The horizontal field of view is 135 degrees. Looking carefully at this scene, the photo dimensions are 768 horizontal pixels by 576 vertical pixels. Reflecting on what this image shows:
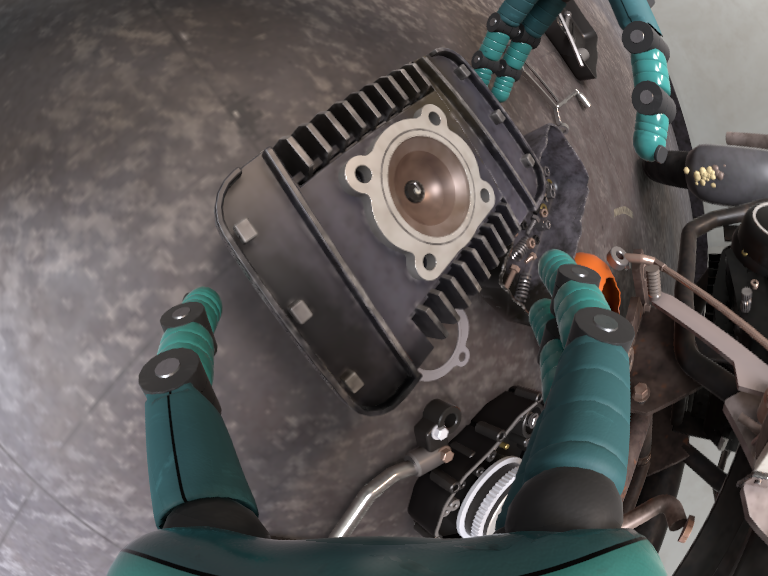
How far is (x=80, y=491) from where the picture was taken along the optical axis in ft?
0.413

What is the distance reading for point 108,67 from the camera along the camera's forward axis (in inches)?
5.15

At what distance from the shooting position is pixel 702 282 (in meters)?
0.412

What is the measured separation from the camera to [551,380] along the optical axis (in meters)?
0.090

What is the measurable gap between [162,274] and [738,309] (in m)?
0.504

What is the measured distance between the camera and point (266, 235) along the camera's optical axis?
0.133 meters

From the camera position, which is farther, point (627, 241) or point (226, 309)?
point (627, 241)

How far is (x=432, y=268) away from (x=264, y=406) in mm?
144

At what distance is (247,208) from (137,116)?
131 millimetres

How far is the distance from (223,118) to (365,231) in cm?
13.4

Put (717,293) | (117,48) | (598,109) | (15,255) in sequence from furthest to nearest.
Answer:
(598,109) → (717,293) → (117,48) → (15,255)

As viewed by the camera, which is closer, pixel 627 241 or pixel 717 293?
pixel 717 293

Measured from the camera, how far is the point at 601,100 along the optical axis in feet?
1.702

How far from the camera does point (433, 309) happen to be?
0.626ft

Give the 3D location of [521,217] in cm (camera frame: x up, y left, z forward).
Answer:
(5.2, -10.1, 22.2)

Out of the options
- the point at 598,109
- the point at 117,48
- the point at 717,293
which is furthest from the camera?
the point at 598,109

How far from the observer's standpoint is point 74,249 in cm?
13.6

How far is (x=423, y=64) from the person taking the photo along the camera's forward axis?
6.65 inches

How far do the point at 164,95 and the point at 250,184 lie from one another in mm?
127

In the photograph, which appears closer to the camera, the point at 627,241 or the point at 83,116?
the point at 83,116

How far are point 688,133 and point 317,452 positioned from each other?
7.846 ft

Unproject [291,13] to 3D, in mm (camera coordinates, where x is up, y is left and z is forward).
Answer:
(228, 77, 196)

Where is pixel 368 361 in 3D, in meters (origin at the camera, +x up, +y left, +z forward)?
(-0.037, 0.008, 0.160)
